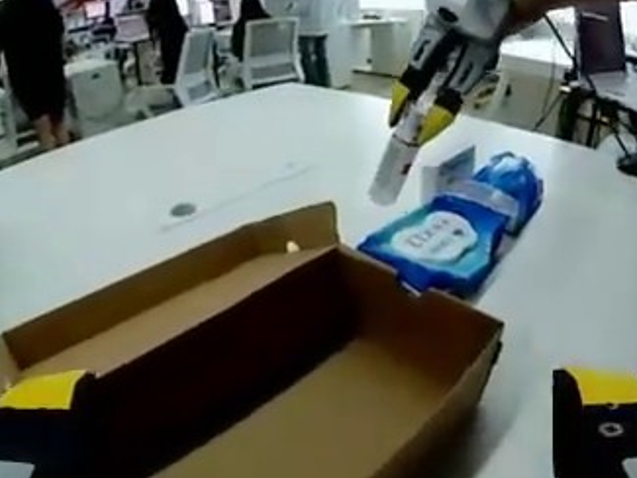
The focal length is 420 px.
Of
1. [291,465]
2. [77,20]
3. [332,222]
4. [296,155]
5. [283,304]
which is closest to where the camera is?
[291,465]

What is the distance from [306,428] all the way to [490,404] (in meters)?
0.146

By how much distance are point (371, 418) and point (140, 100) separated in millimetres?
2861

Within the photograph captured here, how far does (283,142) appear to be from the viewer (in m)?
0.826

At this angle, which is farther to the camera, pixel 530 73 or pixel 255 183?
pixel 530 73

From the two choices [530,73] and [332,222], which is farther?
[530,73]

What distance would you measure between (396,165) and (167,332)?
28.5cm

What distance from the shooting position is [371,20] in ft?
14.639

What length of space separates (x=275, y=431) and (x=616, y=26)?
4.029 feet

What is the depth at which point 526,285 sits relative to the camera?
1.352 feet

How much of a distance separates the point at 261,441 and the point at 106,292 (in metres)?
0.207

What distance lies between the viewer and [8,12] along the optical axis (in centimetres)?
173.1

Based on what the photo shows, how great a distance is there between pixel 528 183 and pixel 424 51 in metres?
0.243

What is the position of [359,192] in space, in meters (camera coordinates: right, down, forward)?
(0.061, -0.068, 0.613)

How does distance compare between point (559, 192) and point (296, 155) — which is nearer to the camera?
point (559, 192)

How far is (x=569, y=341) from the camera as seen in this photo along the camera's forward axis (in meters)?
0.335

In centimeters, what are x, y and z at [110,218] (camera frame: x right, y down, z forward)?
(-32.2, -2.5, 58.6)

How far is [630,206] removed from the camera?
0.525 metres

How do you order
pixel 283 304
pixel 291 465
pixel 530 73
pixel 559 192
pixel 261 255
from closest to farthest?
pixel 291 465 → pixel 283 304 → pixel 261 255 → pixel 559 192 → pixel 530 73

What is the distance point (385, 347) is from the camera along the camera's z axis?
347 millimetres

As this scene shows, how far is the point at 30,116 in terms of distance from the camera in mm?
2168

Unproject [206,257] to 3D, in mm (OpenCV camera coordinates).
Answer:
(-119, 21, 434)

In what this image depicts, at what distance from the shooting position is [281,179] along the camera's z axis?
0.668m
